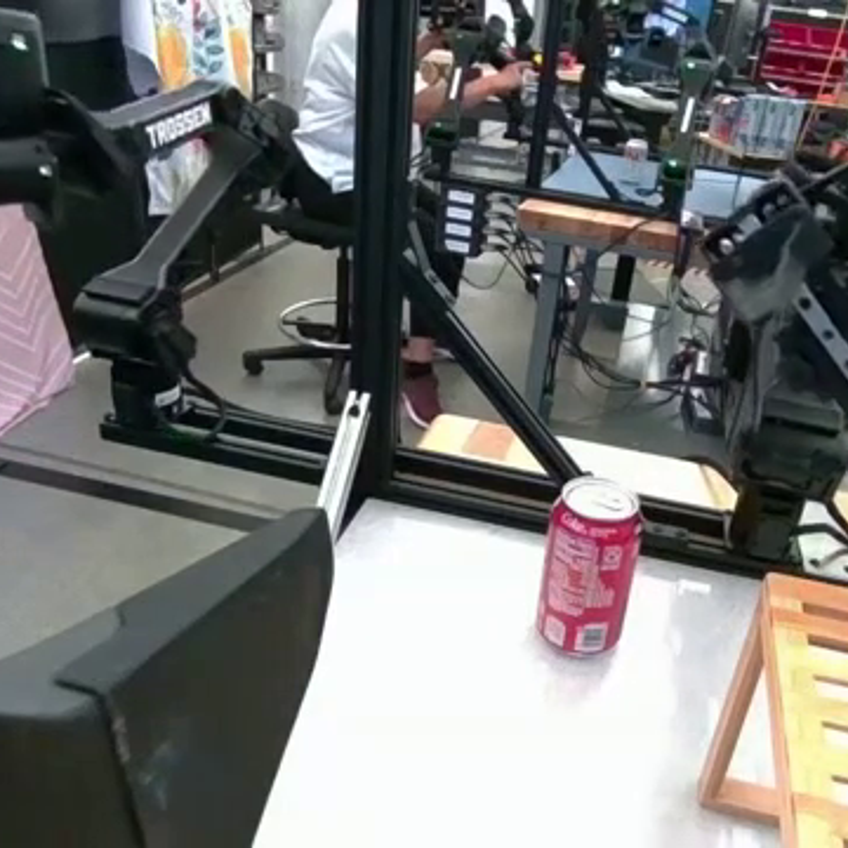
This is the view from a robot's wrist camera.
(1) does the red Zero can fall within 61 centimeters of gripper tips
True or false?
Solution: True
